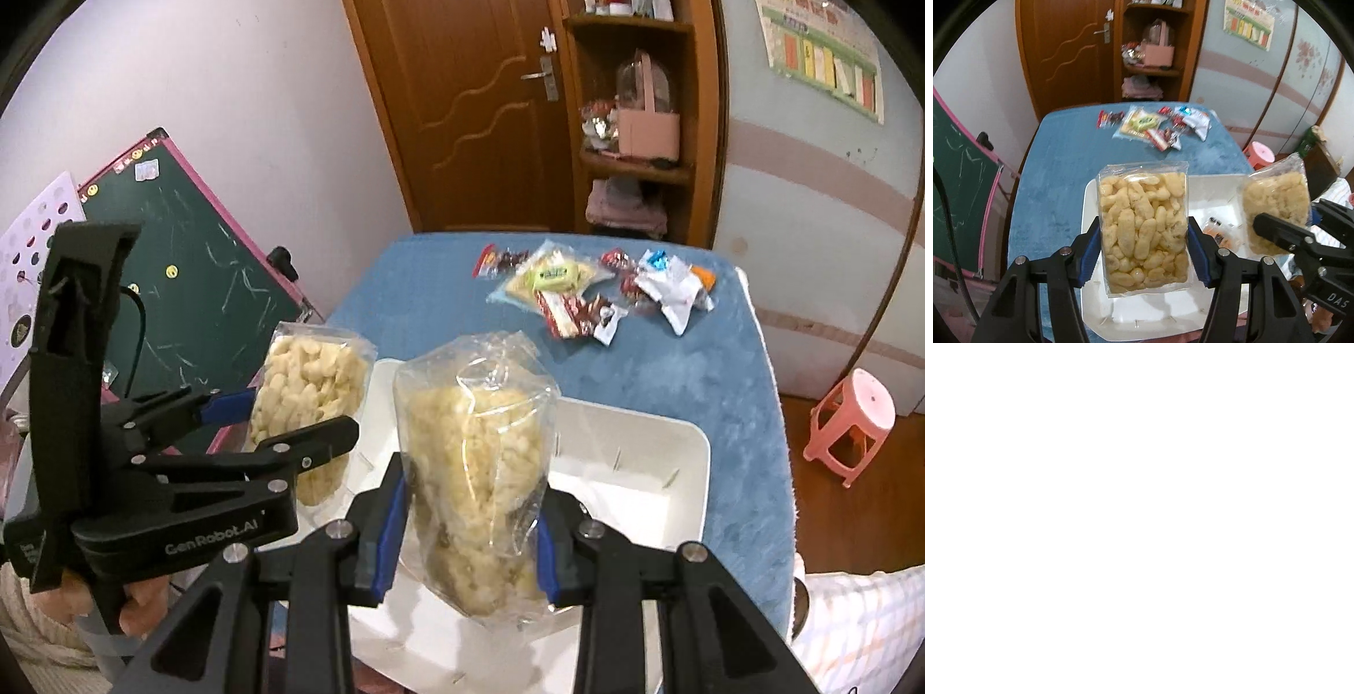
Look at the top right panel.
The spot at pixel x=1160, y=125 sits 493 mm from the camera.
The blue tabletop at x=1052, y=184 lies at roughly 342 mm from the camera.
The white tray at x=1097, y=303 has a depth from the camera of 194 mm.
The camera is separated from the small orange packet at x=1220, y=235 by 261 mm.
Between the blue tabletop at x=1052, y=184 and the small orange packet at x=1220, y=235, the distance is 378 mm.
The actual distance between the spot at pixel x=1143, y=300 and the white tray at x=1097, y=303 is close to 79 mm.
